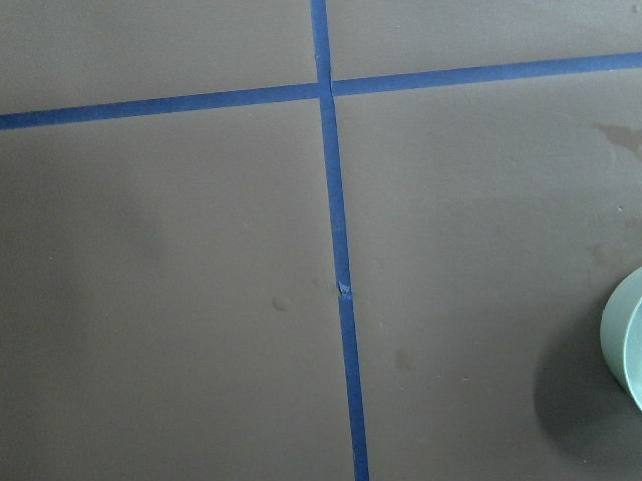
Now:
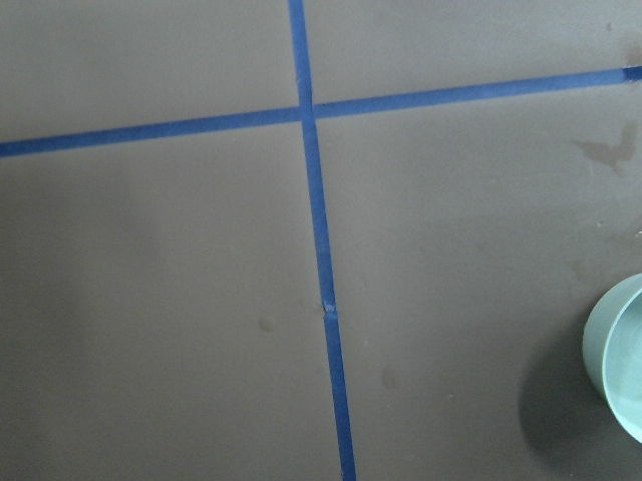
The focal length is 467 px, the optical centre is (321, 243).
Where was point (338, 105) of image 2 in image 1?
[358, 83]
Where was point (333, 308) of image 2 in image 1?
[348, 288]
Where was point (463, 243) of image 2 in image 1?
[482, 225]
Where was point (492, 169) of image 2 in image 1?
[512, 151]
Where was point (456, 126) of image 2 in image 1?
[477, 106]
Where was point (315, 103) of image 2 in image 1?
[334, 80]
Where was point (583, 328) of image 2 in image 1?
[601, 313]
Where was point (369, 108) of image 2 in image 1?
[389, 86]
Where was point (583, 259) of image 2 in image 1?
[602, 243]
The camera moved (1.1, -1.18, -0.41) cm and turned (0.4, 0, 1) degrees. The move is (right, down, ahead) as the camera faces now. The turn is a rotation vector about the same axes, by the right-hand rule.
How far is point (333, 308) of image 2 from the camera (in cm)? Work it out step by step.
Same point in image 1: (348, 288)
Lens distortion: small
With the camera's turn undone = (348, 288) rotated by (-0.4, 0, -1) degrees = (349, 291)
Shift in y = 291 − 308 = -17 px
Pixels from centre = 291 − 243 = 48 px
Depth = (focal length × move down − pixels from centre × move ahead) ÷ shift = (467 × (-1.18) − 48 × (-0.41)) ÷ (-17) = (-551.06 − (-19.68)) ÷ (-17) = -531.38 ÷ (-17) = 31.3 cm
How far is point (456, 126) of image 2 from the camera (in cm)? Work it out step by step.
Same point in image 1: (477, 106)
Lens distortion: small
With the camera's turn undone = (477, 106) rotated by (-0.4, 0, -1) degrees = (474, 107)
Shift in y = 107 − 126 = -19 px
Pixels from centre = 107 − 243 = -136 px
Depth = (focal length × move down − pixels from centre × move ahead) ÷ shift = (467 × (-1.18) − (-136) × (-0.41)) ÷ (-19) = (-551.06 − 55.76) ÷ (-19) = -606.82 ÷ (-19) = 31.9 cm
